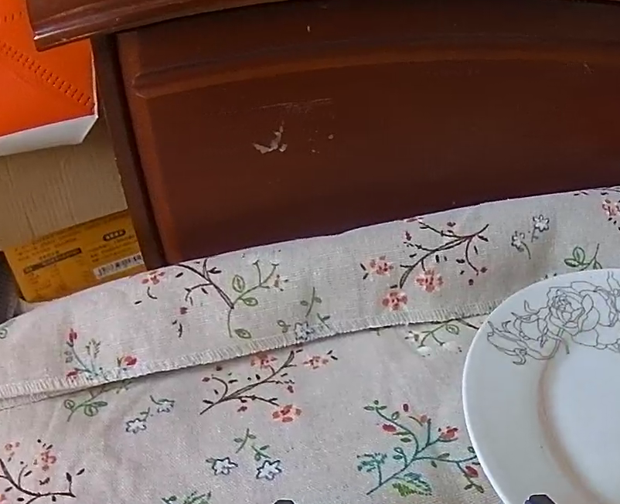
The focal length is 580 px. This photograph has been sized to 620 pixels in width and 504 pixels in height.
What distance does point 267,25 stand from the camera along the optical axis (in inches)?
9.25

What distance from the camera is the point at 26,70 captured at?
309 millimetres

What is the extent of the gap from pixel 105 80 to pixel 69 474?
0.555ft

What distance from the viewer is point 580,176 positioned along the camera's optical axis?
0.290 meters

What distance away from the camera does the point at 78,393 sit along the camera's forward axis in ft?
0.829

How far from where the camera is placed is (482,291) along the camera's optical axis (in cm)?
26.3

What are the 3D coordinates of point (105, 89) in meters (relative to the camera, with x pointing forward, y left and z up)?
(0.249, 0.095, 0.077)

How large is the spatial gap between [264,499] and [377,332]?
101 millimetres

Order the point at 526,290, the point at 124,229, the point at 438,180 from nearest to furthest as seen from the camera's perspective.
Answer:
the point at 526,290 < the point at 438,180 < the point at 124,229

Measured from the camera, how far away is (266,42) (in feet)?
0.785

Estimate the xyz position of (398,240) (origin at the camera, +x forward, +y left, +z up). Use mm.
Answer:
(259, -40, 5)

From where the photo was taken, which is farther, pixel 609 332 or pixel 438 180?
pixel 438 180

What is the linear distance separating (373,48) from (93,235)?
0.902 feet

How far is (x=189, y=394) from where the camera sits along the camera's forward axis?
0.243 meters

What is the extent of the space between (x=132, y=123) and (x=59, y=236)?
199 mm

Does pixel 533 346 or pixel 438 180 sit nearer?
pixel 533 346

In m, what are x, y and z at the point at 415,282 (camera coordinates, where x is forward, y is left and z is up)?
(0.259, -0.048, -0.014)

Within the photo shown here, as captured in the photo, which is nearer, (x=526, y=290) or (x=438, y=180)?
(x=526, y=290)

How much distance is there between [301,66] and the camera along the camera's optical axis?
0.813ft

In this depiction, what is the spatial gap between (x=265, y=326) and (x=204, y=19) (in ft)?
0.449

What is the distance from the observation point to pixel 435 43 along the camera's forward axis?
0.247m

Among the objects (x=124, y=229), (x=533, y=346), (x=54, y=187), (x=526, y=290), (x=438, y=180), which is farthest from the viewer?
(x=124, y=229)

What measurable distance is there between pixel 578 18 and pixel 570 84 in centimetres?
3.6
